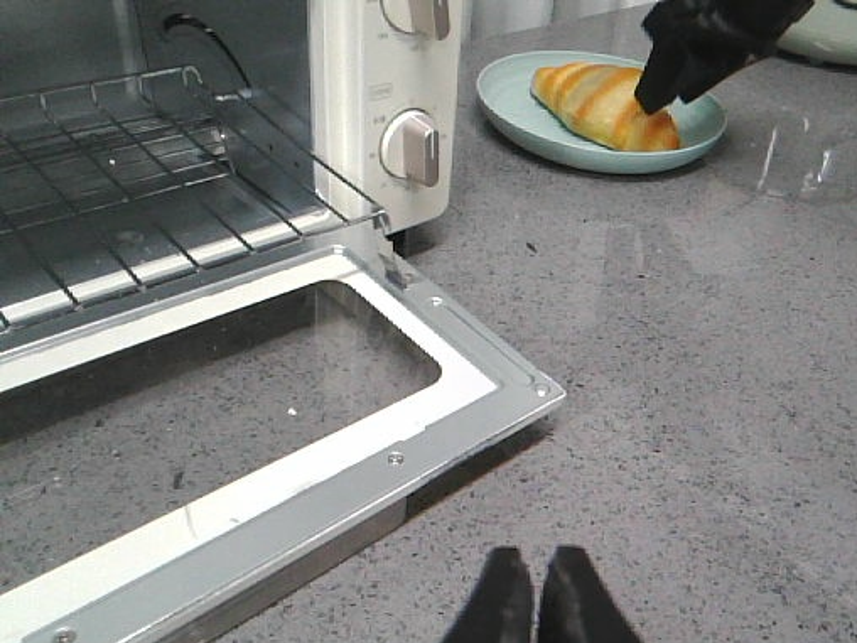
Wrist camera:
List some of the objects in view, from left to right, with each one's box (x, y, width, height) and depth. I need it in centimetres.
1. light blue plate: [477, 51, 248, 123], 68.2 cm
2. bread roll: [531, 62, 149, 90], 63.4 cm

